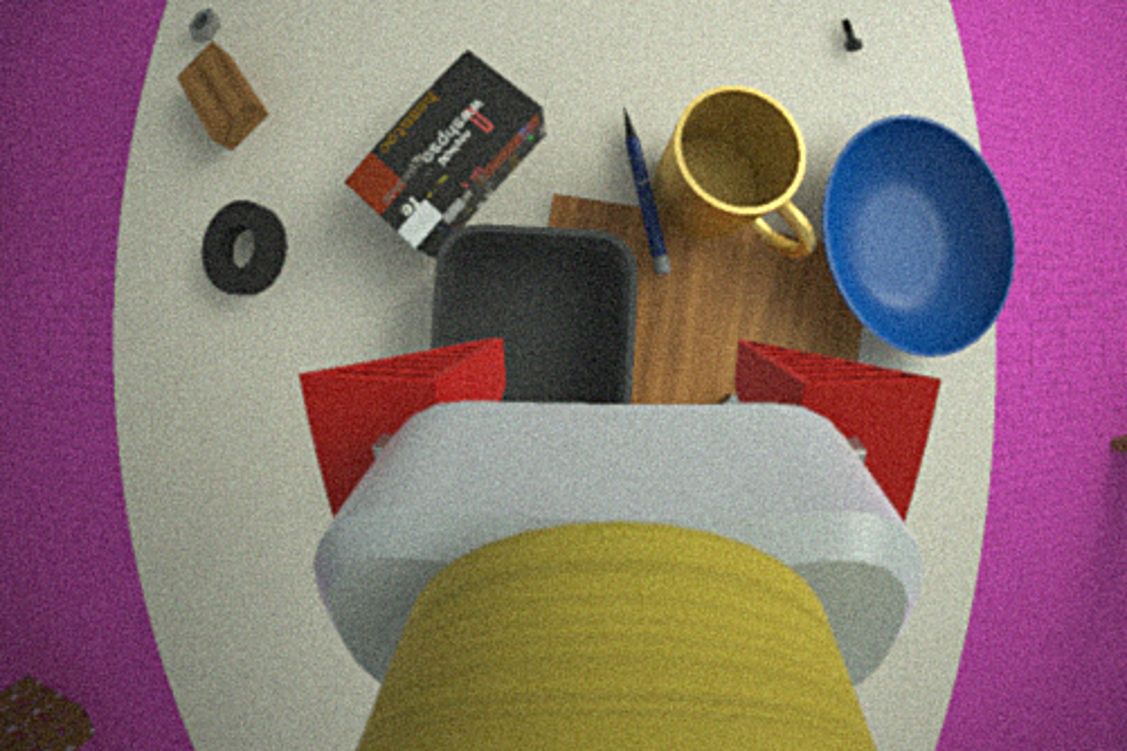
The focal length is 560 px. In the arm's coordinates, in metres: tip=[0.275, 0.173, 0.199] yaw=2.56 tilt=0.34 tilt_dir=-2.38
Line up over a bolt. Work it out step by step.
Bolt: pixel (851, 37)
Spot straight below the gripper: (595, 346)
Gap right in the image ≈ 0.198 m
Gap up in the image ≈ 0.239 m
Image right, in the arm's axes = (cos(yaw), sin(yaw)) = (cos(2.56), sin(2.56)) = (-0.836, 0.549)
Image up, in the arm's axes = (-sin(yaw), cos(yaw)) = (-0.549, -0.836)
Move = gap right × image right + gap up × image up = 0.198 × (-0.836, 0.549) + 0.239 × (-0.549, -0.836) = (-0.297, -0.091) m
Goal = tip + move = (0.275, 0.173) + (-0.297, -0.091) = (-0.022, 0.082) m
Length of the move = √((-0.297)² + (-0.091)²) = 0.311 m
Lined up before moving (within 0.02 m)? 0.311 ≥ 0.02, so no
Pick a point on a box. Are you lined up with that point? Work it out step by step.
Box: pixel (448, 154)
Spot straight below the gripper: (595, 346)
Gap right in the image ≈ -0.090 m
Gap up in the image ≈ 0.113 m
Image right, in the arm's axes = (cos(yaw), sin(yaw)) = (cos(2.56), sin(2.56)) = (-0.836, 0.549)
Image up, in the arm's axes = (-sin(yaw), cos(yaw)) = (-0.549, -0.836)
Move = gap right × image right + gap up × image up = -0.090 × (-0.836, 0.549) + 0.113 × (-0.549, -0.836) = (0.013, -0.144) m
Goal = tip + move = (0.275, 0.173) + (0.013, -0.144) = (0.288, 0.029) m
Length of the move = √(0.013² + (-0.144)²) = 0.145 m
Lined up (within 0.02 m)? 0.145 ≥ 0.02, so no
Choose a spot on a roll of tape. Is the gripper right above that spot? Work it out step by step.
Roll of tape: pixel (226, 239)
Spot straight below the gripper: (595, 346)
Gap right in the image ≈ -0.271 m
Gap up in the image ≈ 0.071 m
Image right, in the arm's axes = (cos(yaw), sin(yaw)) = (cos(2.56), sin(2.56)) = (-0.836, 0.549)
Image up, in the arm's axes = (-sin(yaw), cos(yaw)) = (-0.549, -0.836)
Move = gap right × image right + gap up × image up = -0.271 × (-0.836, 0.549) + 0.071 × (-0.549, -0.836) = (0.188, -0.208) m
Goal = tip + move = (0.275, 0.173) + (0.188, -0.208) = (0.463, -0.035) m
Length of the move = √(0.188² + (-0.208)²) = 0.280 m
Lined up (within 0.02 m)? 0.280 ≥ 0.02, so no
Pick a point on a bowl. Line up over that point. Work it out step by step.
Bowl: pixel (918, 234)
Spot straight below the gripper: (595, 346)
Gap right in the image ≈ 0.242 m
Gap up in the image ≈ 0.081 m
Image right, in the arm's axes = (cos(yaw), sin(yaw)) = (cos(2.56), sin(2.56)) = (-0.836, 0.549)
Image up, in the arm's axes = (-sin(yaw), cos(yaw)) = (-0.549, -0.836)
Move = gap right × image right + gap up × image up = 0.242 × (-0.836, 0.549) + 0.081 × (-0.549, -0.836) = (-0.247, 0.065) m
Goal = tip + move = (0.275, 0.173) + (-0.247, 0.065) = (0.028, 0.238) m
Length of the move = √((-0.247)² + 0.065²) = 0.255 m
Lined up before moving (within 0.02 m)? 0.255 ≥ 0.02, so no
